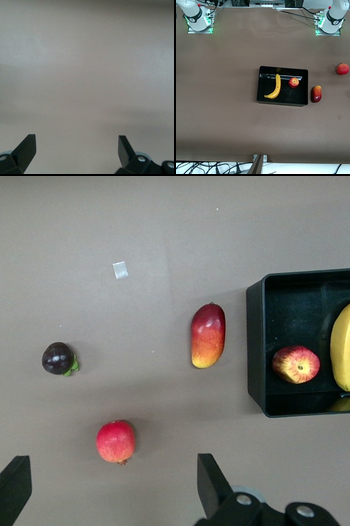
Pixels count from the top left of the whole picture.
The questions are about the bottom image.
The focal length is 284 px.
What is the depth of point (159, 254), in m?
0.54
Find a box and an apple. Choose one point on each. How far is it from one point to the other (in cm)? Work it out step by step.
Box: at (253, 352), depth ≈ 53.0 cm
Apple: at (296, 365), depth ≈ 49.9 cm
Difference across the image ≈ 6.8 cm
Depth difference = 53.0 − 49.9 = 3.1 cm
Distance = √(difference across the image² + depth difference²) = √(6.8² + 3.1²) = 7.5 cm
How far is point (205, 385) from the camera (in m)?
0.57
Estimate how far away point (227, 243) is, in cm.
53.7
